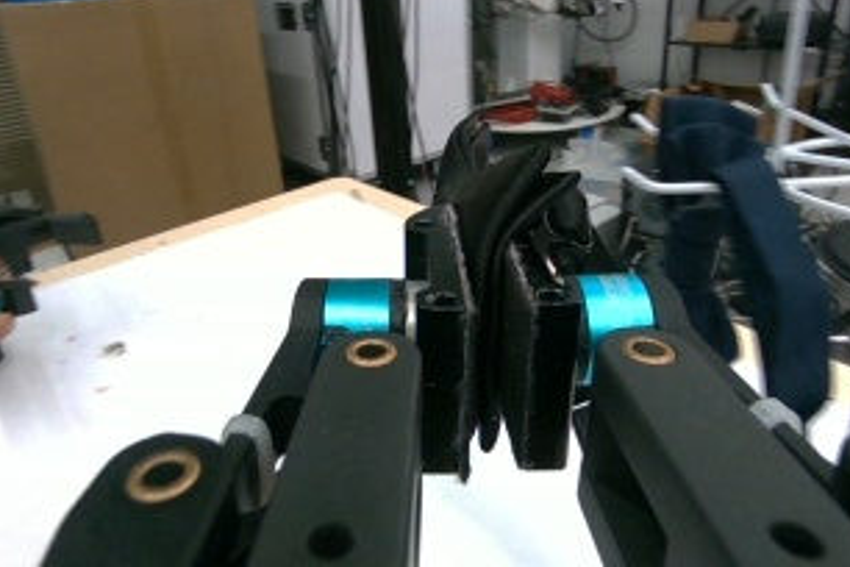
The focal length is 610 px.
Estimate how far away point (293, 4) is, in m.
2.305
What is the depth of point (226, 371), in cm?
47.2
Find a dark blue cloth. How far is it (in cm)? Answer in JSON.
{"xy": [709, 145], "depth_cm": 21.0}
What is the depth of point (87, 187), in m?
1.859
